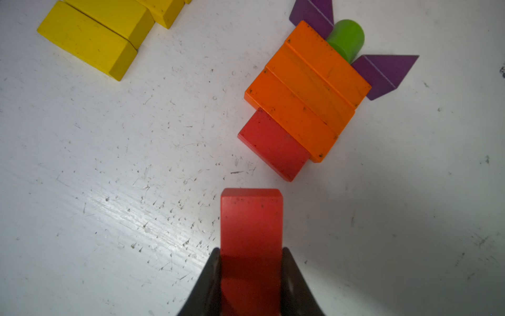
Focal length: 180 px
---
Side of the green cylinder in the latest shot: right.
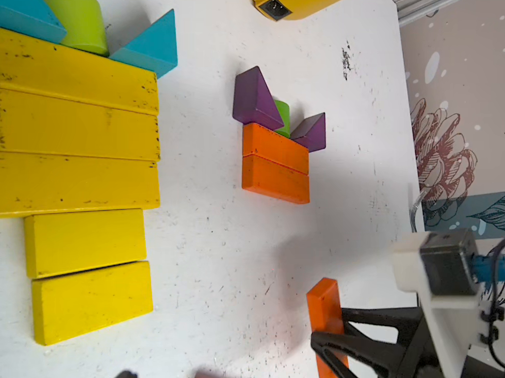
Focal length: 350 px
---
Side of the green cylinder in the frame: left.
